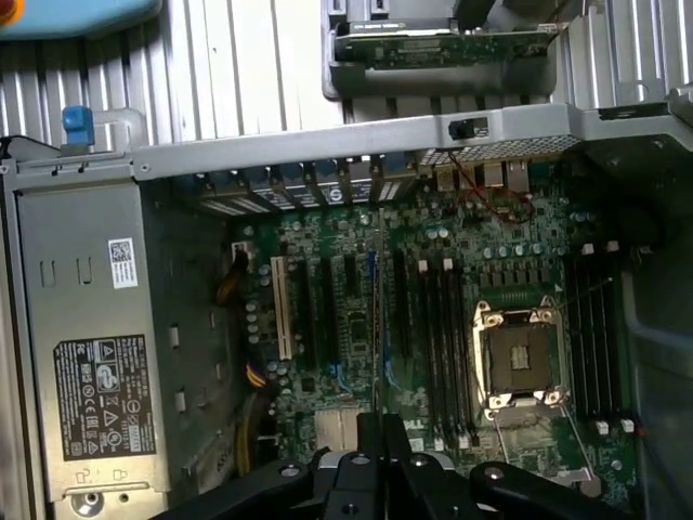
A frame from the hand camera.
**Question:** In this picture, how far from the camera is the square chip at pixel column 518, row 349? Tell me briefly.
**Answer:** Maybe 36.4 cm.

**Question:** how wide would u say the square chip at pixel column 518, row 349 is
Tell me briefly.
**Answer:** Looks like 5.0 cm.

